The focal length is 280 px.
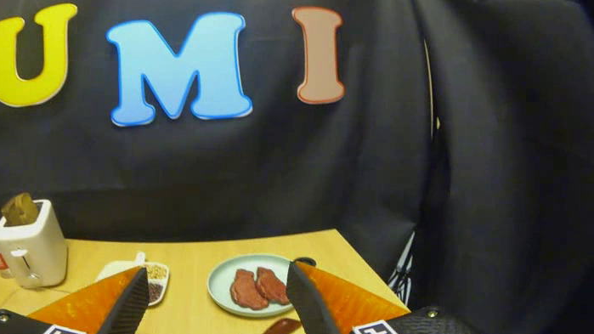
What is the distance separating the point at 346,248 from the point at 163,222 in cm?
49.1

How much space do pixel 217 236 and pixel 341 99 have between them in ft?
1.840

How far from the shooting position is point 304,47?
2.217ft

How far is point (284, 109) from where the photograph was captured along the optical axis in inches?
27.56

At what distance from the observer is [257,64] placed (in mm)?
643

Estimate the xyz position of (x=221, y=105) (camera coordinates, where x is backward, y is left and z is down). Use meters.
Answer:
(-0.639, 0.182, -0.172)

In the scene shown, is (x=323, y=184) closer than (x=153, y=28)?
No

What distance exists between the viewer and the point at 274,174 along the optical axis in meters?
0.735

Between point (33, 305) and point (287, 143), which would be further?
point (287, 143)

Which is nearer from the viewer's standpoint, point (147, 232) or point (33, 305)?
point (33, 305)

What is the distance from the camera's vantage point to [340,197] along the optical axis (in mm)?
829

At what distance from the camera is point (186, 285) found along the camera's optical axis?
0.482 metres

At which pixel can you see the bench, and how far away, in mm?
[196, 319], 389 mm

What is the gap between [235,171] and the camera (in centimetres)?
69.4

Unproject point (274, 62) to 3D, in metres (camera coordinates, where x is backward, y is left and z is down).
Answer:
(-0.658, 0.044, -0.304)

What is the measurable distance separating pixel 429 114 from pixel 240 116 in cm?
57.2

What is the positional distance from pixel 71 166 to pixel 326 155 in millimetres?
706

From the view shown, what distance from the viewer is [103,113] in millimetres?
533
